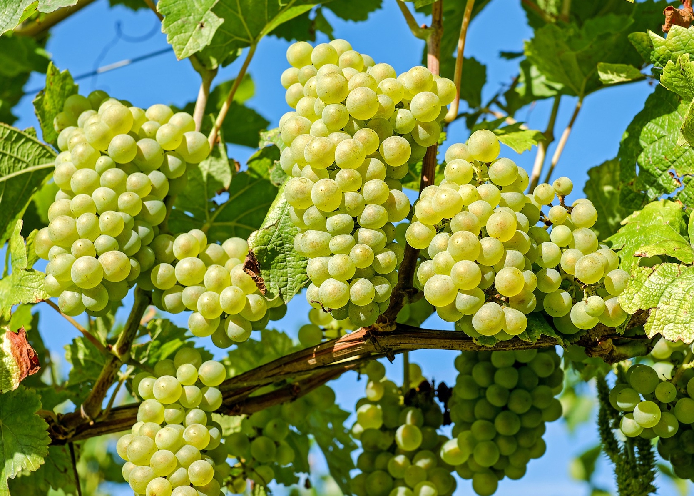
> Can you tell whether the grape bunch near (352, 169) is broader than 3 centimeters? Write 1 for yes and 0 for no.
1
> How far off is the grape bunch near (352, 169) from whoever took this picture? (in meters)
0.465 meters.
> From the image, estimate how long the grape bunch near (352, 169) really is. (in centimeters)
Estimated 12.1 centimeters.
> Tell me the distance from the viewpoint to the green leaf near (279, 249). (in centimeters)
It's roughly 49.9 centimeters from the lens.
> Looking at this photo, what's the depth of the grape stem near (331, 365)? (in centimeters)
52.7 centimeters or so.
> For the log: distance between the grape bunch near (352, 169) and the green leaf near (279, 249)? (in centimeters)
Best guess: 6.1 centimeters.
